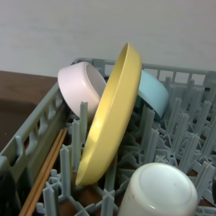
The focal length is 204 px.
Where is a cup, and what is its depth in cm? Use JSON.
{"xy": [156, 197], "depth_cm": 16.3}
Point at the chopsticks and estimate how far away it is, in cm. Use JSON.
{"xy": [44, 176], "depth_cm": 27.7}
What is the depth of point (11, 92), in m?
0.517
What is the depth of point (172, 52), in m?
0.556
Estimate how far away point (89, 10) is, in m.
0.526
